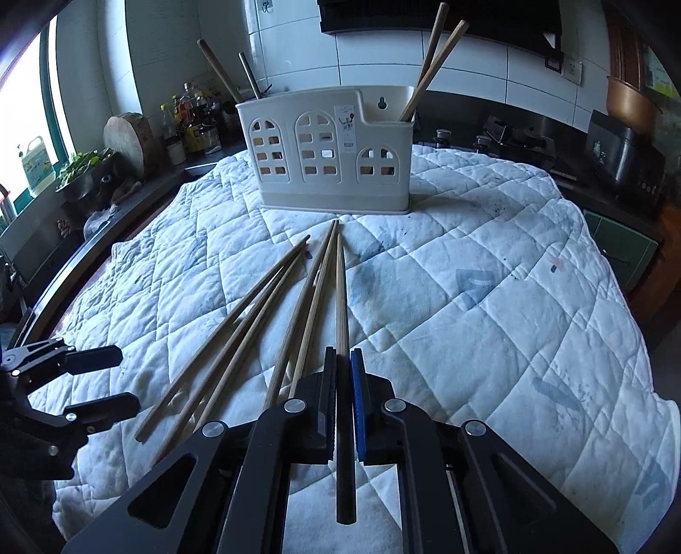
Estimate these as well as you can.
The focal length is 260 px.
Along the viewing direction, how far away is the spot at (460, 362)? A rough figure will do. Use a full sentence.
In this image, the depth of the spot at (460, 362) is roughly 16 centimetres.
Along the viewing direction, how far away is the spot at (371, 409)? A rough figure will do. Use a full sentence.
In this image, the depth of the spot at (371, 409) is roughly 8 centimetres.
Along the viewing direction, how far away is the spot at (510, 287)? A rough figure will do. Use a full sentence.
In this image, the depth of the spot at (510, 287) is roughly 19 centimetres.
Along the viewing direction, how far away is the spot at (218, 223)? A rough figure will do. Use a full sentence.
In this image, the depth of the spot at (218, 223) is roughly 31 centimetres.
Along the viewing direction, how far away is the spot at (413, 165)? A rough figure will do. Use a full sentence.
In this image, the depth of the spot at (413, 165) is roughly 38 centimetres.
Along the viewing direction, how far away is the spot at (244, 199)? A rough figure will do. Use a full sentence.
In this image, the depth of the spot at (244, 199) is roughly 36 centimetres.
